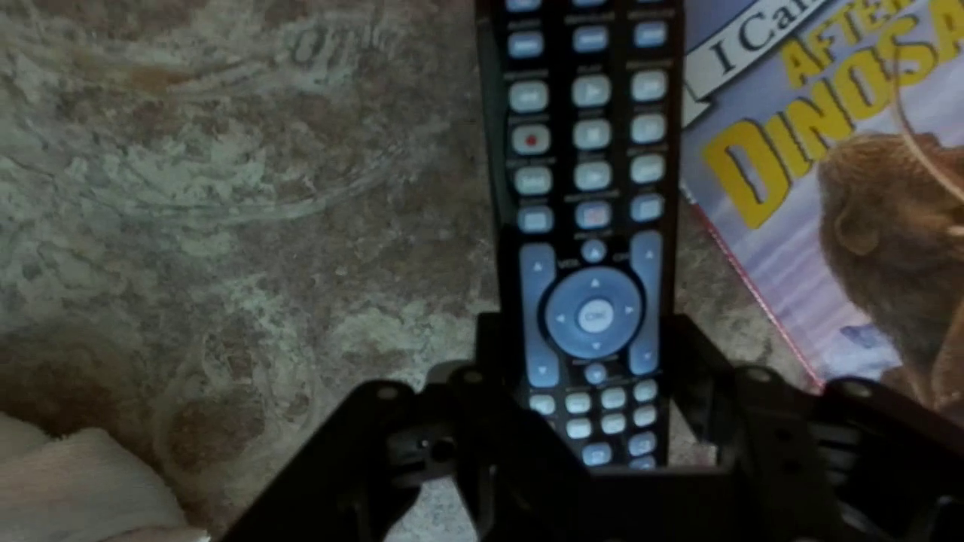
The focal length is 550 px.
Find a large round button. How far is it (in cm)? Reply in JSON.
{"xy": [593, 303], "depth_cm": 14.0}
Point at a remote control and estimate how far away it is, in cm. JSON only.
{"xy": [581, 57], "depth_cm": 11.9}
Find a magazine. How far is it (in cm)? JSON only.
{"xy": [834, 219], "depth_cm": 17.8}
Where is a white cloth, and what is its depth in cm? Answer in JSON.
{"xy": [81, 491], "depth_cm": 17.3}
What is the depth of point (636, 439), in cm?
15.6
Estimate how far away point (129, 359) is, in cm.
19.3
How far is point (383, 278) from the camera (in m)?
0.185
